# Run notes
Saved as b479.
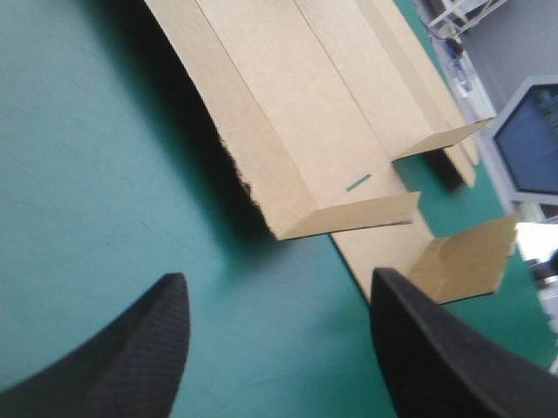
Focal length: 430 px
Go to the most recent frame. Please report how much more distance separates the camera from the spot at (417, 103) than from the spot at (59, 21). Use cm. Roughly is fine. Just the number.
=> 29
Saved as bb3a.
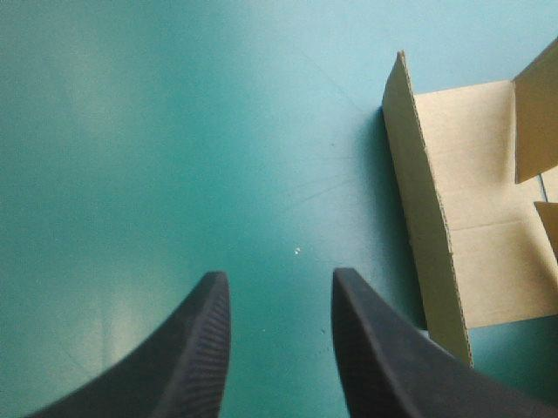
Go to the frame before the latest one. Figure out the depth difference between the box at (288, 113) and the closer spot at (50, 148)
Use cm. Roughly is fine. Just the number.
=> 14
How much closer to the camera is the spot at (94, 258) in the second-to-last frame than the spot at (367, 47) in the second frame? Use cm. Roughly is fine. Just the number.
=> 13
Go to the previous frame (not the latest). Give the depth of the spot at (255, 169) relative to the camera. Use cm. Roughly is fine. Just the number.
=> 29
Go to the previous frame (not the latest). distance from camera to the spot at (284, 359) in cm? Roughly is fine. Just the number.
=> 28
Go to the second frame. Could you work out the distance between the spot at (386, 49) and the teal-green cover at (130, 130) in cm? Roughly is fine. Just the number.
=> 22
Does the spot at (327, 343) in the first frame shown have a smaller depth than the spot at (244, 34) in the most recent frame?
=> yes
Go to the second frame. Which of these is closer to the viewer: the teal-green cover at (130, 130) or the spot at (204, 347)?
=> spot at (204, 347)
